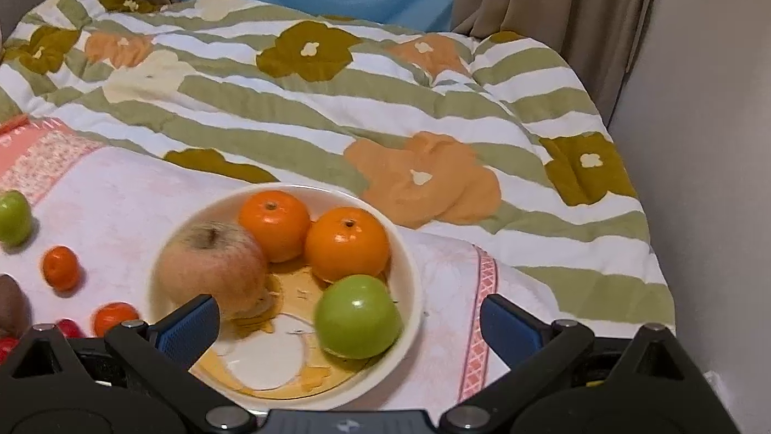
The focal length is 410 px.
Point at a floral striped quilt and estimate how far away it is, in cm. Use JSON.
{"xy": [484, 144], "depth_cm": 73.7}
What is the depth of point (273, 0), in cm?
144.9
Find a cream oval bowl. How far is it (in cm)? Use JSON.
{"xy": [402, 276], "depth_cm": 29.8}
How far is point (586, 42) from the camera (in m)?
1.090
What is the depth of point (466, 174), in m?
0.687
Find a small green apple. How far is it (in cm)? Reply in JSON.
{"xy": [356, 320], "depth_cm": 24.1}
